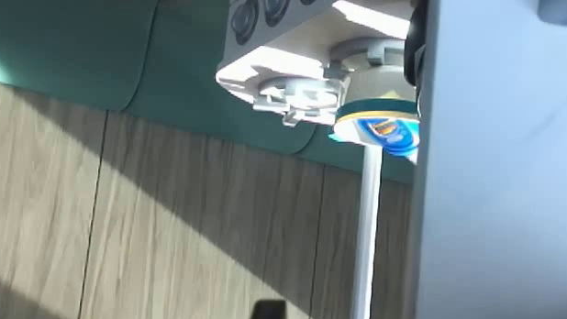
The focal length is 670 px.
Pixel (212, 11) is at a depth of 7.2 feet.
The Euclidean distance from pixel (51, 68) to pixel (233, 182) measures 2.6 feet.
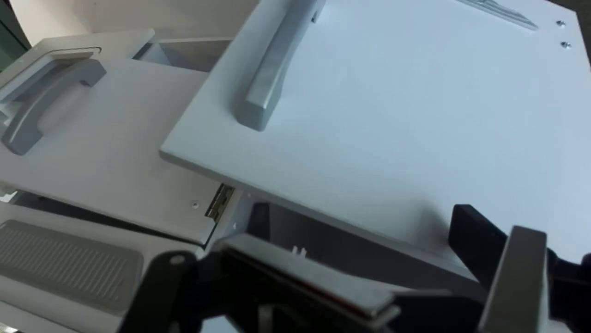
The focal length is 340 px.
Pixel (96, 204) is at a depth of 0.9 feet.
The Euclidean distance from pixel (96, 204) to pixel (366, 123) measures 0.8 feet.
